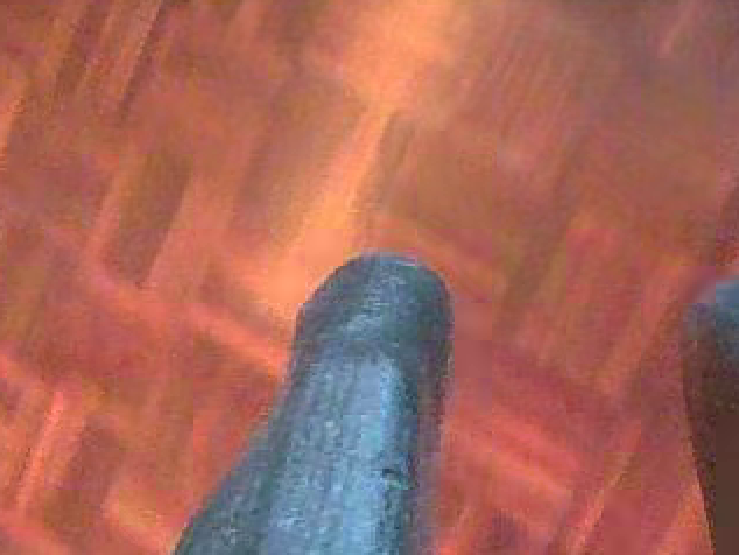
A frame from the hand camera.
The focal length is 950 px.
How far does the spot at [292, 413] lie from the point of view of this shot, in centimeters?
It's about 7.0 cm away.
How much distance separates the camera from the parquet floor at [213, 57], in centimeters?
Around 85.7 cm.
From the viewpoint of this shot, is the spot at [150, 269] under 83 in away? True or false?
True
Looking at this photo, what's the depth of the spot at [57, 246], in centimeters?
Somewhere near 93.2 cm.
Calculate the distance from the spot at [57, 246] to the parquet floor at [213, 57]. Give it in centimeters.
It's about 24.0 cm.
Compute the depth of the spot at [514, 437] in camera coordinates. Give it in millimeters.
About 741 mm from the camera.
